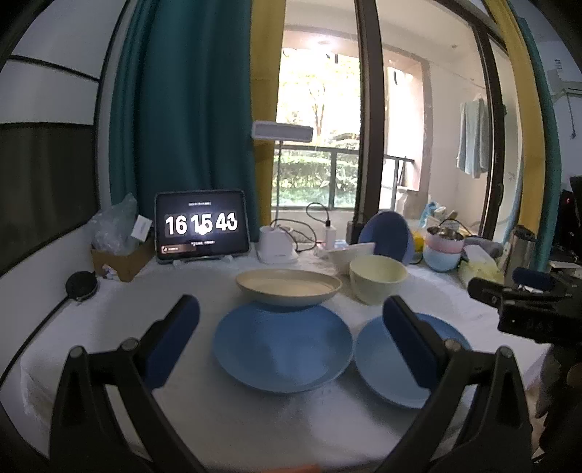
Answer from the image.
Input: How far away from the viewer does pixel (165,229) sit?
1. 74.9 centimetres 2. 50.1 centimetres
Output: 2
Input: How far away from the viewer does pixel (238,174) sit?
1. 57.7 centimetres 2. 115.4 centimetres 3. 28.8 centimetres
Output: 1
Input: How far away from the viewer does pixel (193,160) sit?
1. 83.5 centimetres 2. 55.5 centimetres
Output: 2
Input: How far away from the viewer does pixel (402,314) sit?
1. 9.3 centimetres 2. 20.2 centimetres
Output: 1
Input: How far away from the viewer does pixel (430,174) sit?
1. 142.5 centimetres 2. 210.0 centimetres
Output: 2
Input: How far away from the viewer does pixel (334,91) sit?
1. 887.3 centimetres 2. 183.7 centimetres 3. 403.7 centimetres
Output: 2
